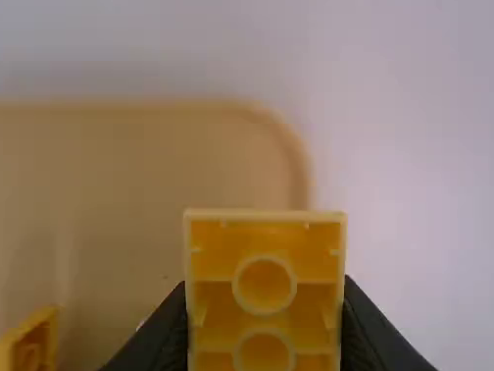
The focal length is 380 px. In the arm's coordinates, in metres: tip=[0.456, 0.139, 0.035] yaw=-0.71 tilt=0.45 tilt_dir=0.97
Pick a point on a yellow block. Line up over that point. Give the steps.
Yellow block: pixel (264, 291)
Where the gripper would land: (264, 297)
Error right in the image ~ 0.001 m
Error up in the image ~ 0.007 m
Image right, in the arm's axes = (cos(yaw), sin(yaw)) = (cos(-0.71), sin(-0.71)) = (0.758, -0.652)
Image up, in the arm's axes = (-sin(yaw), cos(yaw)) = (0.652, 0.758)
Move = error right * image right + error up * image up = 0.001 * (0.758, -0.652) + 0.007 * (0.652, 0.758) = (0.005, 0.005) m
Target = tip + move = (0.456, 0.139) + (0.005, 0.005) = (0.461, 0.144) m
Length of the move = sqrt(0.005**2 + 0.005**2) = 0.007 m
Lined up before the move (within 0.02 m)? 0.007 < 0.02, so yes
